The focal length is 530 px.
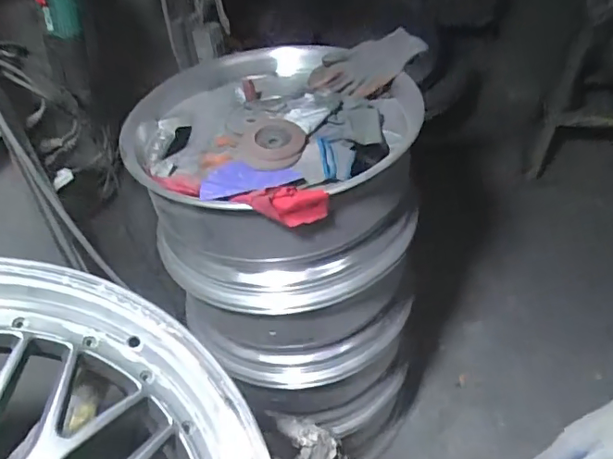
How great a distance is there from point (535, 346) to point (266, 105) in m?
1.014

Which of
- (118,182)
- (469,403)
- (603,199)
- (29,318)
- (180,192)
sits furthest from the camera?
(603,199)

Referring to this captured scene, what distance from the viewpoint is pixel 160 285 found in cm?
114.1

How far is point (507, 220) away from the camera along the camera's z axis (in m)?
1.694

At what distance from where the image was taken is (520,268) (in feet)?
5.576

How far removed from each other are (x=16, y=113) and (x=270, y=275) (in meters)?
0.444

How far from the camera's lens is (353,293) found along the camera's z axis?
0.852m

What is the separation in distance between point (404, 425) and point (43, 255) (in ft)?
2.955

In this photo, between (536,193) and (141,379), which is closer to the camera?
(141,379)

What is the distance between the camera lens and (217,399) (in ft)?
1.733

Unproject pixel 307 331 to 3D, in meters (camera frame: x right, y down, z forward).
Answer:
(0.002, 0.175, 0.900)

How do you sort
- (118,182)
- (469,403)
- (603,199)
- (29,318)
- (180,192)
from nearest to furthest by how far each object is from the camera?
(29,318)
(180,192)
(118,182)
(469,403)
(603,199)

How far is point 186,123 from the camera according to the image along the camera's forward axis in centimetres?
93.6

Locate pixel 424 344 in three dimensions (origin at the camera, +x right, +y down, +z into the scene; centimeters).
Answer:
(31.5, 30.8, 140.5)

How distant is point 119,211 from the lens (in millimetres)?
1036

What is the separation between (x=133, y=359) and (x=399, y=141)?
1.712ft

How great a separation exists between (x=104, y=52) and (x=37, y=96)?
426mm

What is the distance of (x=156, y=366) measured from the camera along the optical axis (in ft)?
1.758

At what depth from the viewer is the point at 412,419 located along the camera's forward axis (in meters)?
1.285

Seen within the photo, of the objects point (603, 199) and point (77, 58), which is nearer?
point (77, 58)

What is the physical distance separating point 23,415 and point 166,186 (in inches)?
18.88

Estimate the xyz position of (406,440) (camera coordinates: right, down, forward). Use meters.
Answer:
(0.237, 0.503, 1.251)

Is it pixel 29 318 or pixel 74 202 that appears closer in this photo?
pixel 29 318
